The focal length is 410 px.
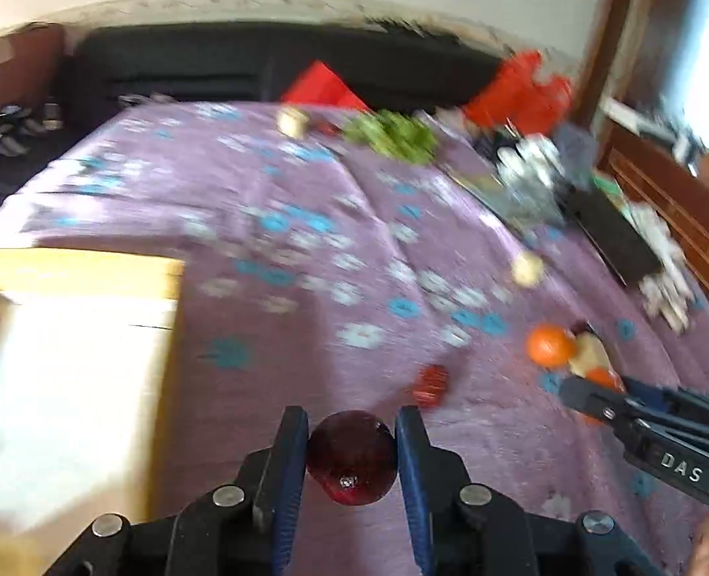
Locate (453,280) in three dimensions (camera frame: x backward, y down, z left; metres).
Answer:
(-0.331, -0.007, -0.082)

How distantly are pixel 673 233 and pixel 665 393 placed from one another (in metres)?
1.024

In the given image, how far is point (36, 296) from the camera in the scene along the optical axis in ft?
0.729

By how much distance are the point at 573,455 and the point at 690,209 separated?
3.426 feet

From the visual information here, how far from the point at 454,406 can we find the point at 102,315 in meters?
0.233

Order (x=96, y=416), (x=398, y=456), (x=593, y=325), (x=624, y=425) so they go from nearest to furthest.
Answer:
1. (x=398, y=456)
2. (x=624, y=425)
3. (x=96, y=416)
4. (x=593, y=325)

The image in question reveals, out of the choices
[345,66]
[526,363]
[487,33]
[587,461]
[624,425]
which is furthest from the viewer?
[487,33]

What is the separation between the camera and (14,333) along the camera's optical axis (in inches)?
7.85

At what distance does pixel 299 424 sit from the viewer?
4.03 inches

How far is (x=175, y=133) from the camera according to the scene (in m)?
0.488

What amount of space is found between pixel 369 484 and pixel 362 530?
0.087 metres

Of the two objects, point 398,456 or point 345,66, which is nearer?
point 398,456

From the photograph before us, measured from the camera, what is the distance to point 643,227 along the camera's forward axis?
1.369 feet

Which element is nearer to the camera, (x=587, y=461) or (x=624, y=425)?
(x=624, y=425)

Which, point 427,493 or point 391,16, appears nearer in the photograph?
point 427,493

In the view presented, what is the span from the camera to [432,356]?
263 millimetres

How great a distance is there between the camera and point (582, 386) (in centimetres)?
19.4

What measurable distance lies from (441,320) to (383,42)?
1.330m

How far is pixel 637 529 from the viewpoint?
0.565 feet

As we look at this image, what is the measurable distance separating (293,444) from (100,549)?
0.173ft

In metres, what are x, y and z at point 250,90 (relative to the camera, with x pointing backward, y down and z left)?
(-1.269, -0.690, 0.357)

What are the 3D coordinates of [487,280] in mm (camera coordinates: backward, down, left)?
(-338, -7, -114)

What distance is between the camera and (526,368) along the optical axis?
0.876ft
